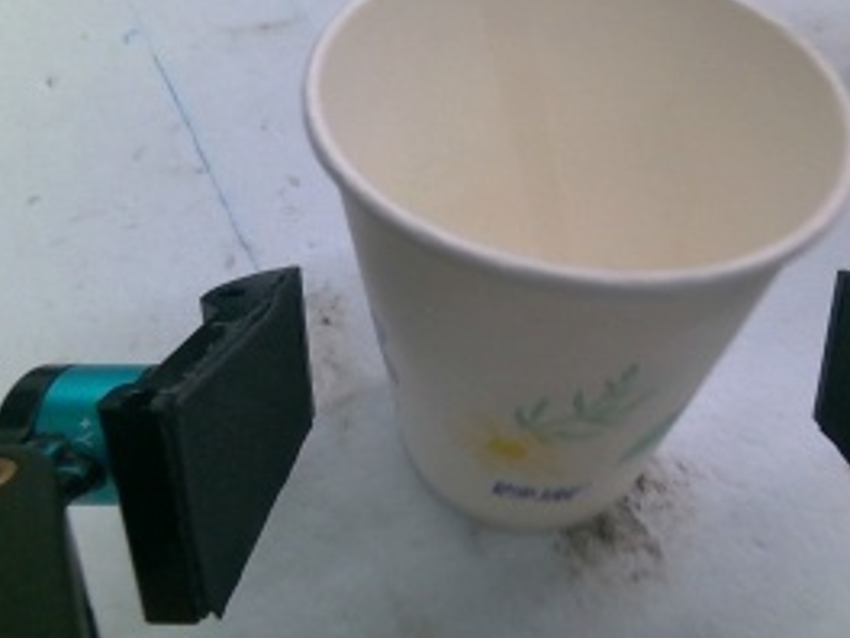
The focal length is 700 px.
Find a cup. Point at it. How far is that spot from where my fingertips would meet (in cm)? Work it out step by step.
Where the fingertips would meet: pixel (561, 348), depth: about 11.4 cm
Cup: pixel (584, 133), depth: about 12.4 cm
Ahead = object depth - fingertip depth = 12.4 - 11.4 = 1.0 cm
Right of the fingertips: about 0.5 cm
Down from the fingertips: about -3.7 cm
Straight-line distance = sqrt(ahead^2 + right^2 + down^2) = sqrt(1.0^2 + 0.5^2 + (-3.7)^2) = 3.9 cm
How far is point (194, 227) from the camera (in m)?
0.183
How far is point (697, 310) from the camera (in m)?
0.070
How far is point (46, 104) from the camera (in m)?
0.216
